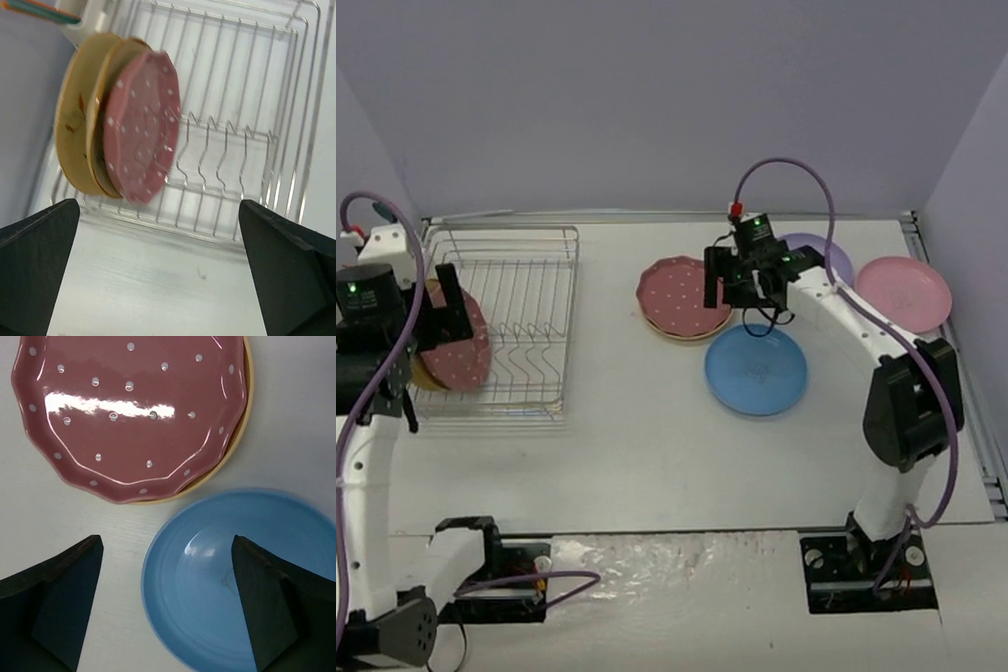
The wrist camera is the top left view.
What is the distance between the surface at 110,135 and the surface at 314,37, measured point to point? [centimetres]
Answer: 43.3 cm.
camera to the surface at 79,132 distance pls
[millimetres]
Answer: 304 mm.
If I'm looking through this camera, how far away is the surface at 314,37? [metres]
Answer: 0.487 m.
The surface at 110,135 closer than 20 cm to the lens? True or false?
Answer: False.
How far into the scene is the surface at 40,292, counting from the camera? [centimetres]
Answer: 10.6 cm.
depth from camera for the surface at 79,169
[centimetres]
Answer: 29.1 cm.
